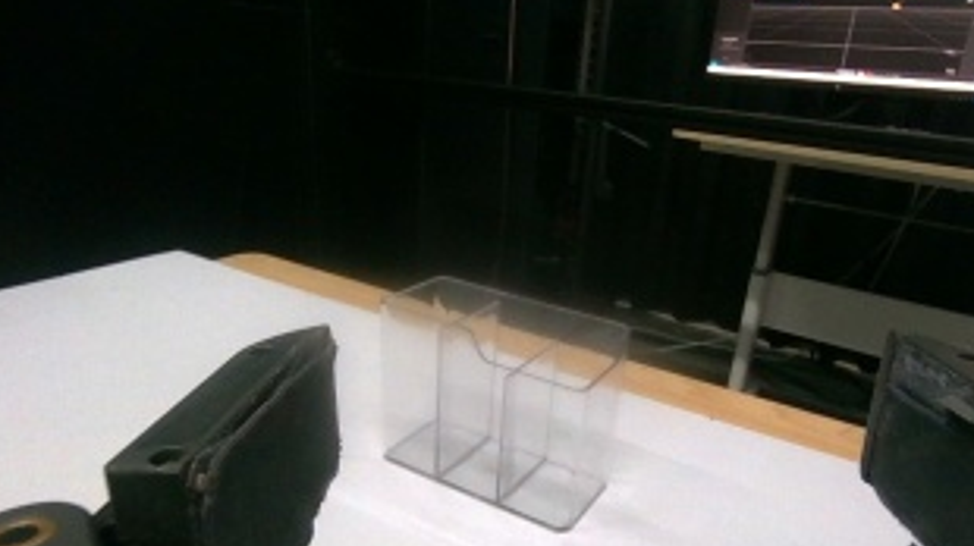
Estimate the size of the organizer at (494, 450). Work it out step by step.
True size ≈ 13.0 cm
Opposite edges: (385, 370), (609, 432)
Size in pixels = √((609 − 385)² + (432 − 370)²) = 232 px
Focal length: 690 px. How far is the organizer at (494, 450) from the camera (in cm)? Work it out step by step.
Depth = focal length × true size / size in pixels = 690 × 13.0 / 232 = 38.7 cm
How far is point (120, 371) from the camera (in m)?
0.48
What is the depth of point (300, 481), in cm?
8.4
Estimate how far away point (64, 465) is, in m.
0.38
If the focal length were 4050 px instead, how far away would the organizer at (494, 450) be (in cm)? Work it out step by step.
Depth = focal length × true size / size in pixels = 4050 × 13.0 / 232 = 226.9 cm
